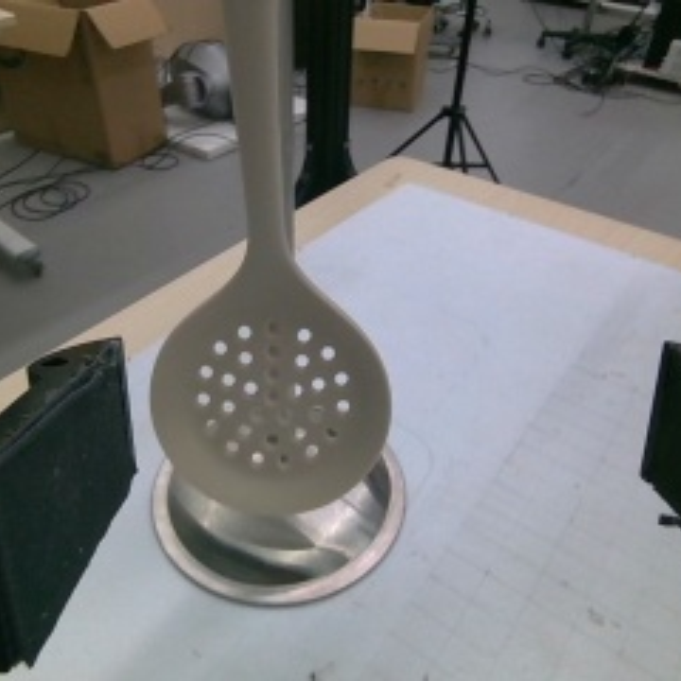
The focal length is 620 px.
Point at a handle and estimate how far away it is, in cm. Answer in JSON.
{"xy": [270, 219], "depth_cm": 24.0}
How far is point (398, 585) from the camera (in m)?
0.32
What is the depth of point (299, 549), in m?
0.33
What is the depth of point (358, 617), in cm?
30.9
